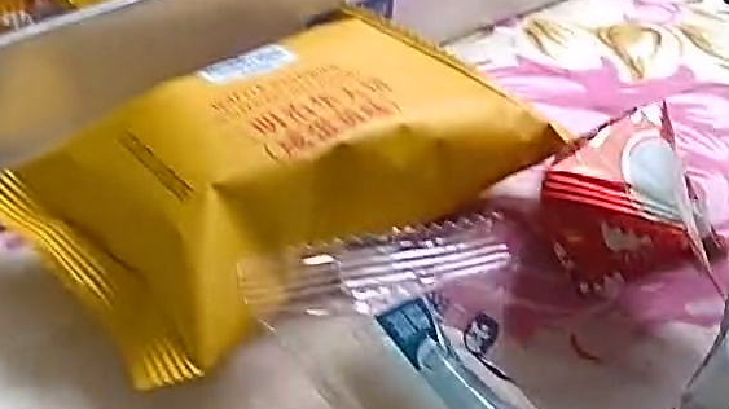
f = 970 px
If the red packet seen at (623, 212) rolls and bumps the yellow packet seen at (259, 163), does the yellow packet seen at (259, 163) get pushed left or right as the camera sees it?

left

Suppose the robot picks up the yellow packet seen at (259, 163), then the red packet seen at (623, 212). Which way does its hand move between the picks, right or left?

right

